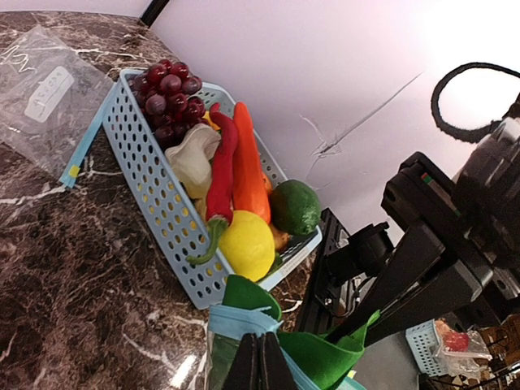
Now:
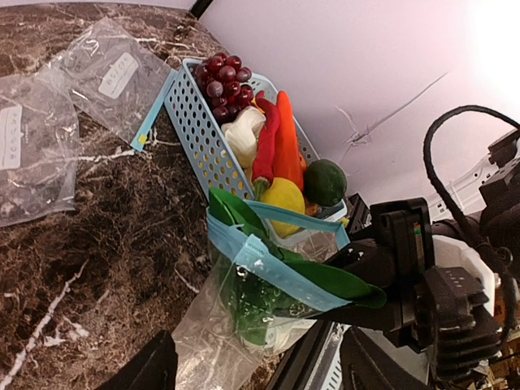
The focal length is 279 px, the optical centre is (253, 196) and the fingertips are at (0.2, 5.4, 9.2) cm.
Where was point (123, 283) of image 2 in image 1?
[62, 357]
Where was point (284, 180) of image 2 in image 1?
[247, 214]
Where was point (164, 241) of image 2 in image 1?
[106, 300]
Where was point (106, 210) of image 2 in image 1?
[32, 266]
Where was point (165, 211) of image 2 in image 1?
[105, 261]
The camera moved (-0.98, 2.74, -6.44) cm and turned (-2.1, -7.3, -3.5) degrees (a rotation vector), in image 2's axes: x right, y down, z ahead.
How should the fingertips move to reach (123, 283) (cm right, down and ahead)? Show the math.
Match in image 1: (62, 357)
Lens distortion: too large to triangulate
Depth ≈ 24.7 cm
Right of the camera ≈ -12.8 cm
Down from the camera ≈ 8.6 cm
Offset = (right, down, depth) - fingertips = (-12.8, 8.6, 24.7) - (0.2, 5.4, 9.2) = (-13.0, 3.2, 15.5) cm
Between the fingers? no
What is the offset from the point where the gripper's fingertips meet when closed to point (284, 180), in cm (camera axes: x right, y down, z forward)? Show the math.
Match in image 1: (247, 214)
Lens distortion: small
Corrected for the turn = (247, 214) rotated by (2.1, 7.3, 3.5) degrees = (282, 204)
Parallax in y = 204 - 180 = 24 px
Pixels from centre = 204 - 196 = 8 px
Depth = (focal length · move down - pixels from centre · move ahead) / parallax = (279 · 2.74 - 8 · (-6.44)) / 24 = (764.46 - (-51.52)) / 24 = 815.98 / 24 = 34.0 cm
Right of the camera = (x - centre x) · depth / focal length = (284 - 253) · 34.0 / 279 = 3.8 cm
Down from the camera = (y - centre y) · depth / focal length = (180 - 196) · 34.0 / 279 = -1.9 cm
Offset = (right, down, depth) - fingertips = (3.8, -1.9, 34.0) - (0.2, 5.4, 9.2) = (3.6, -7.3, 24.8) cm
Between the fingers? no
